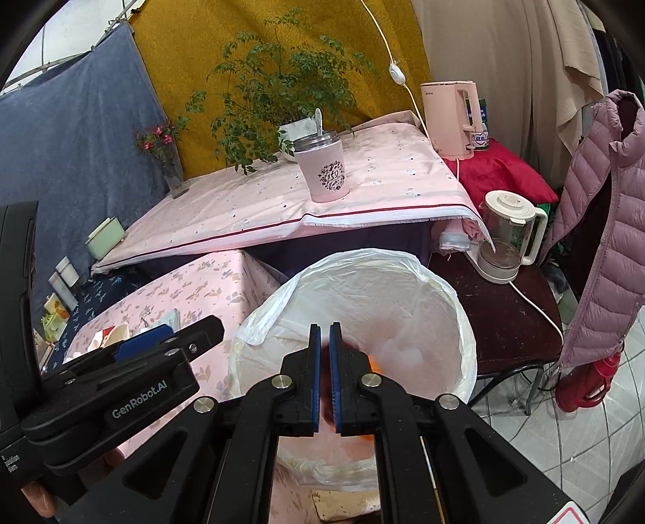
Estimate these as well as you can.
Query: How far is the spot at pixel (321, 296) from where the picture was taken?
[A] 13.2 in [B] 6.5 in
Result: A
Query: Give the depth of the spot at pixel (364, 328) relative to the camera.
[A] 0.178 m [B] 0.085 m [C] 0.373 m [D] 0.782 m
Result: C
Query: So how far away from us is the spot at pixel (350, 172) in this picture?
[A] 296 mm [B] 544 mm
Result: B
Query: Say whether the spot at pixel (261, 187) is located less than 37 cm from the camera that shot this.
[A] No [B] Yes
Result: A
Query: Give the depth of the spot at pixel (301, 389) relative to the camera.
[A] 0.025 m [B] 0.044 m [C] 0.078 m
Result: C
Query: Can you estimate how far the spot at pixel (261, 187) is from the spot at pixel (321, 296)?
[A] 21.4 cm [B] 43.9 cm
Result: B
